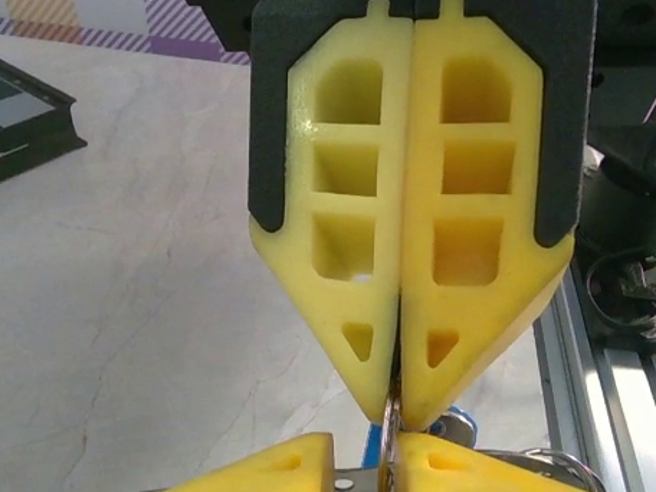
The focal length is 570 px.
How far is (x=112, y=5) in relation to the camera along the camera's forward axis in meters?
0.69

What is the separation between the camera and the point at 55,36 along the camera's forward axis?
727 millimetres

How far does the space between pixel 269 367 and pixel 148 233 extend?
146 millimetres

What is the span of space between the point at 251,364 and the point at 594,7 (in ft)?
0.91

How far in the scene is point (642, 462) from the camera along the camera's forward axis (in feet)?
0.93

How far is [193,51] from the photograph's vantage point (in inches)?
27.89

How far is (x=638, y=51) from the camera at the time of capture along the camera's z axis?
11.6 centimetres

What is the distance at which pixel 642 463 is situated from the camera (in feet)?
0.93

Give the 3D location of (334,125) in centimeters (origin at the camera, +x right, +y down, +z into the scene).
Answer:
(0.1, -1.8, 8.7)

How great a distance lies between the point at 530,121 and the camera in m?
0.08

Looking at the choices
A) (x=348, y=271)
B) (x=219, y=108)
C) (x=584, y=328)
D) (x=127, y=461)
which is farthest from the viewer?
(x=219, y=108)

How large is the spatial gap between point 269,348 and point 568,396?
17.5 centimetres

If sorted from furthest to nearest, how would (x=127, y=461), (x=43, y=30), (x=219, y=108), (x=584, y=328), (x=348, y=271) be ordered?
(x=43, y=30)
(x=219, y=108)
(x=584, y=328)
(x=127, y=461)
(x=348, y=271)

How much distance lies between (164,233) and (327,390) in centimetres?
17.2

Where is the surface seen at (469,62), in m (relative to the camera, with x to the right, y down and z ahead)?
(0.021, -0.027, 0.083)

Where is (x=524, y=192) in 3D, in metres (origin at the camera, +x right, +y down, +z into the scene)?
(0.028, -0.008, 0.080)

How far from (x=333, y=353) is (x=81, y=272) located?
0.33 metres

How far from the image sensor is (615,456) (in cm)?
28.6

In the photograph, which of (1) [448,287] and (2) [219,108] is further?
(2) [219,108]

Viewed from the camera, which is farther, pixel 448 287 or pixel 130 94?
pixel 130 94

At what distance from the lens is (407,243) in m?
0.08

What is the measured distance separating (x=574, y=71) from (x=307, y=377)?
26.4 cm
